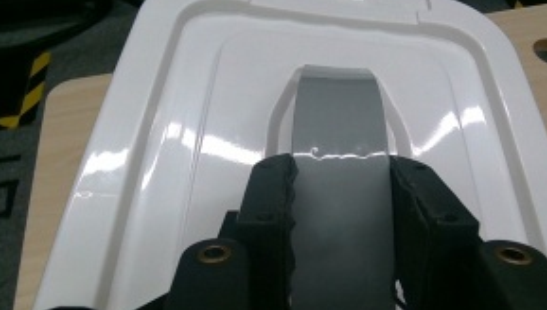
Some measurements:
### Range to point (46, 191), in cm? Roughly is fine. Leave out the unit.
38

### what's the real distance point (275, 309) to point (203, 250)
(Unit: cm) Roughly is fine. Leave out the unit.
2

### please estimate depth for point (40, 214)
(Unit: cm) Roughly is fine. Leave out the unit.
36

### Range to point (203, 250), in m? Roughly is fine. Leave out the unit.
0.07

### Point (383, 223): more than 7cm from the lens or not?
yes

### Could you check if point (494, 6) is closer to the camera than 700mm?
no

